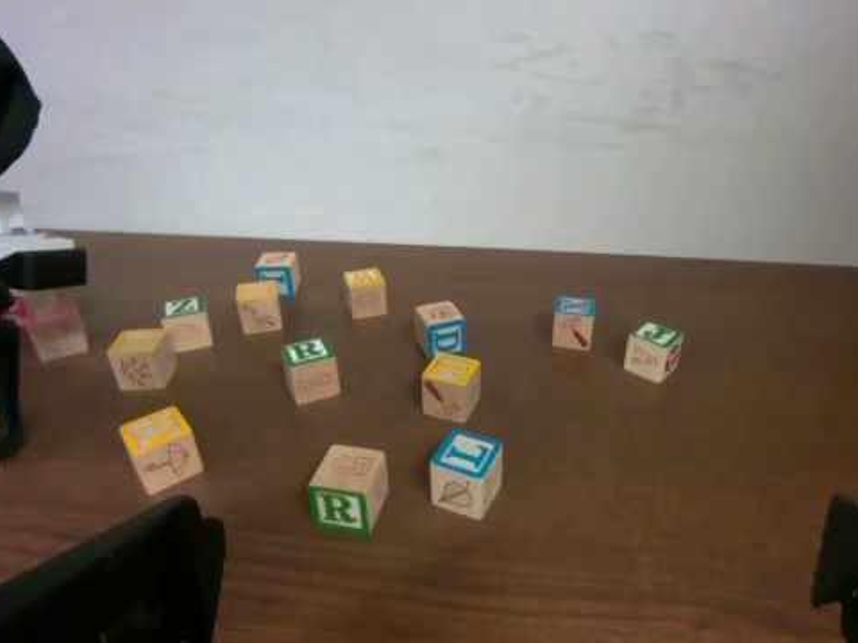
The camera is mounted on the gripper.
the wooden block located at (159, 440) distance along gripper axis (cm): 18.2
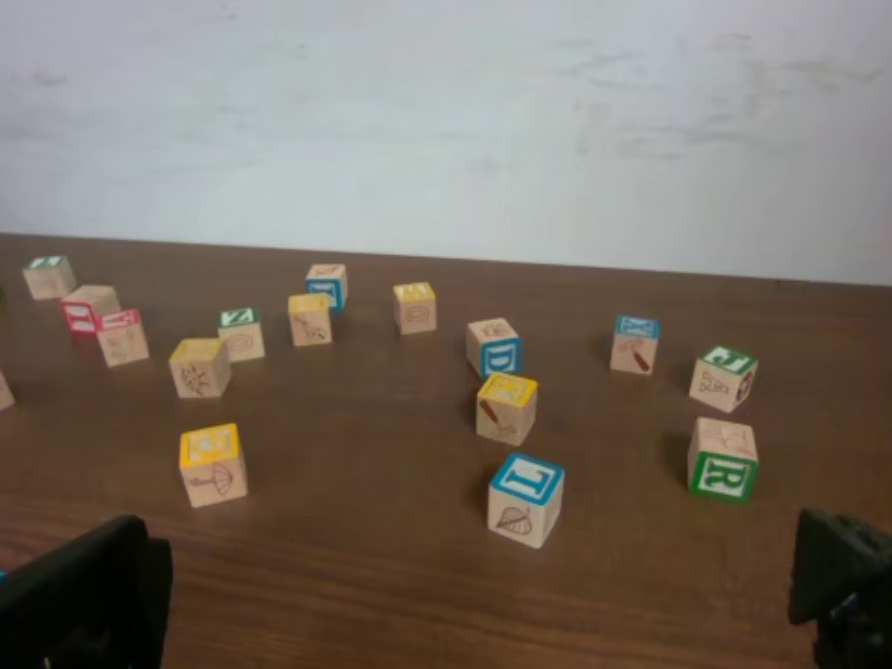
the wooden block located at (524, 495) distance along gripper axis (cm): 16.4
